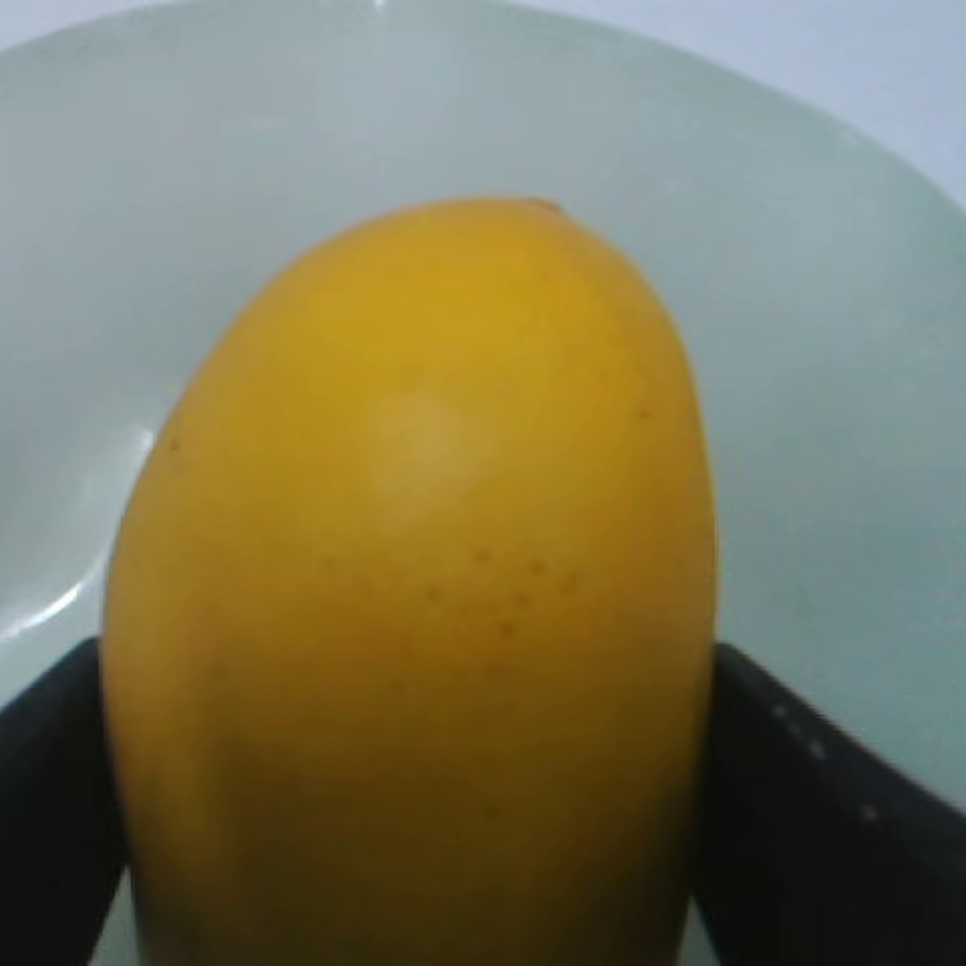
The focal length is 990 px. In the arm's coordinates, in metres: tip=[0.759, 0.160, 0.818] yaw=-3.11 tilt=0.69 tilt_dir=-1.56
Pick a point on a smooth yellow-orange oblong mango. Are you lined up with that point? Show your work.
Smooth yellow-orange oblong mango: pixel (413, 584)
Where the gripper would land if lowered vertically: (400, 708)
Error right in the image: about -0.001 m
Error up in the image: about 0.007 m
Image right, in the arm's axes = (cos(yaw), sin(yaw)) = (cos(-3.11), sin(-3.11)) = (-1.000, -0.032)
Image up, in the arm's axes = (-sin(yaw), cos(yaw)) = (0.032, -1.000)
Move = error right * image right + error up * image up = -0.001 * (-1.000, -0.032) + 0.007 * (0.032, -1.000) = (0.001, -0.007) m
Goal = tip + move = (0.759, 0.160) + (0.001, -0.007) = (0.760, 0.153) m
Distance to move = sqrt(0.001^2 + (-0.007)^2) = 0.007 m
Lined up (within 0.02 m)? 0.007 < 0.02, so yes
